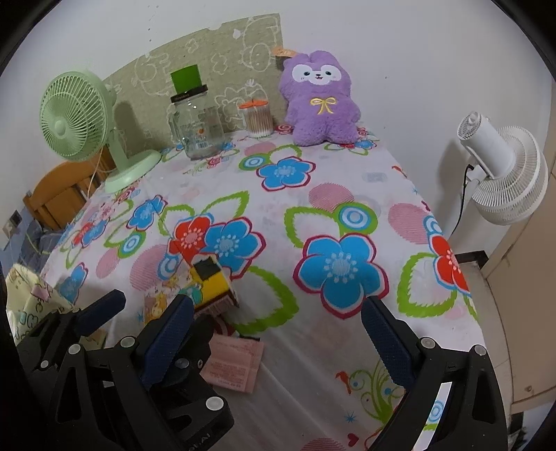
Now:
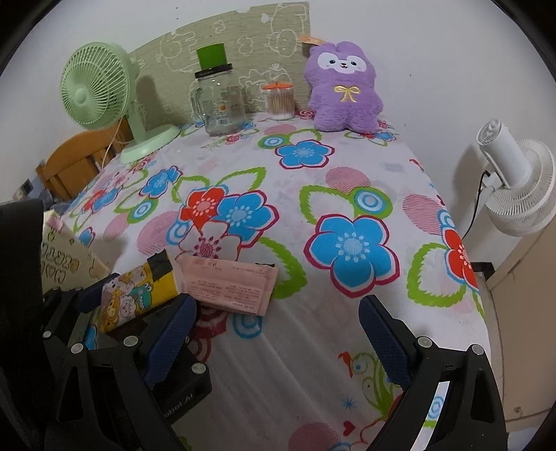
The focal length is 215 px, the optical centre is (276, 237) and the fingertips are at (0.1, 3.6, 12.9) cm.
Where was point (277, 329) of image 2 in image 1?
[274, 356]
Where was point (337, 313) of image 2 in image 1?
[331, 335]
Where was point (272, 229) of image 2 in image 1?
[260, 257]
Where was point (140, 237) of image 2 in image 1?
[133, 272]
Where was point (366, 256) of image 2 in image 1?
[355, 275]
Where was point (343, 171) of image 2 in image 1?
[325, 188]
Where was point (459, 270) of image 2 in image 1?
[448, 276]
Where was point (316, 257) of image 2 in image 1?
[306, 282]
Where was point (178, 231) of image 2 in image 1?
[169, 265]
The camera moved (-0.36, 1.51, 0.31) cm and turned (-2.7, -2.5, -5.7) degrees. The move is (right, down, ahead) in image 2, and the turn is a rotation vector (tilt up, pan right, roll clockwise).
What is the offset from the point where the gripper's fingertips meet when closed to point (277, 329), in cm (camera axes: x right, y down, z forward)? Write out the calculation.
In image 1: (274, 356)
Lens distortion: too large to triangulate
Depth by eye ≈ 13.4 cm
Right of the camera ≈ 0.1 cm
Down from the camera ≈ 6.1 cm
Offset = (right, down, depth) - fingertips = (0.1, 6.1, 13.4) - (0.1, 3.6, 12.9) = (0.0, 2.5, 0.5) cm
Between the fingers? no
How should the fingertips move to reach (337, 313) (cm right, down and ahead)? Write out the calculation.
In image 1: (331, 335)
Lens distortion: too large to triangulate
Depth by eye ≈ 13.6 cm
Right of the camera ≈ 4.2 cm
Down from the camera ≈ 5.2 cm
Offset = (right, down, depth) - fingertips = (4.2, 5.2, 13.6) - (0.1, 3.6, 12.9) = (4.1, 1.6, 0.7) cm
Between the fingers? maybe
